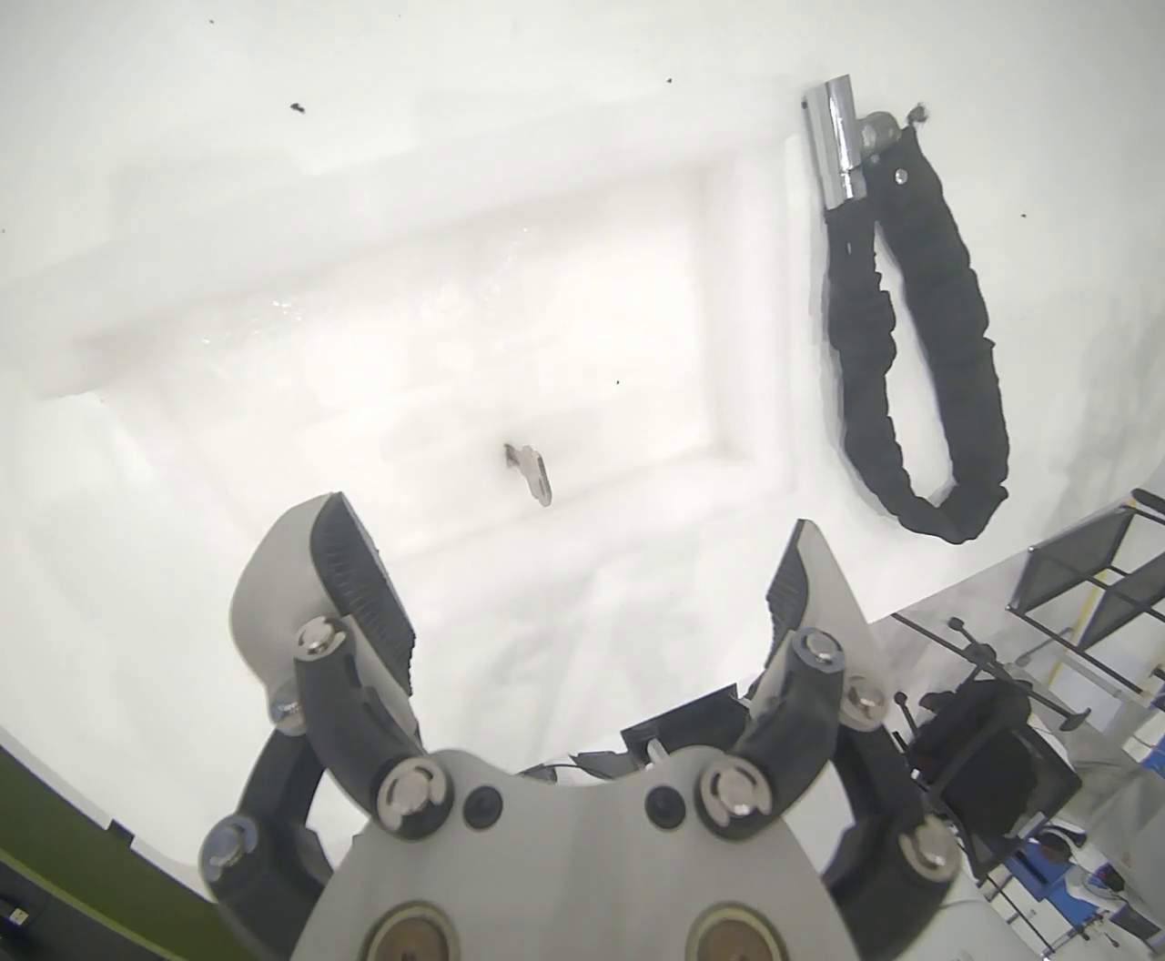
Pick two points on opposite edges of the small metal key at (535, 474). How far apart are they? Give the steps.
Real size: about 3.0 cm
Edges: (510, 443), (552, 494)
Size in the image = sqrt((552 - 510)^2 + (494 - 443)^2) = 66 px
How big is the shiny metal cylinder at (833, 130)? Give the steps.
Real size: about 4.8 cm
Edges: (824, 82), (847, 201)
Size in the image = sqrt((847 - 824)^2 + (201 - 82)^2) = 121 px
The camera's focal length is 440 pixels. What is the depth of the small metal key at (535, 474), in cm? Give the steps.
Depth = focal length * real size / size in the image = 440 * 3.0 / 66 = 20.0 cm
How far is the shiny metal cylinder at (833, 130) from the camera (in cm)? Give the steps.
Depth = focal length * real size / size in the image = 440 * 4.8 / 121 = 17.5 cm
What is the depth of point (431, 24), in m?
0.14
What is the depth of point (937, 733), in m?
1.51
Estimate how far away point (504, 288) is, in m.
0.17
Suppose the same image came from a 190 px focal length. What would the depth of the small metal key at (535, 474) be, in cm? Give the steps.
Depth = focal length * real size / size in the image = 190 * 3.0 / 66 = 8.6 cm
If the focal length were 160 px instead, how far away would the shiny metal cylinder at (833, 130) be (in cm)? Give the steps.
Depth = focal length * real size / size in the image = 160 * 4.8 / 121 = 6.3 cm
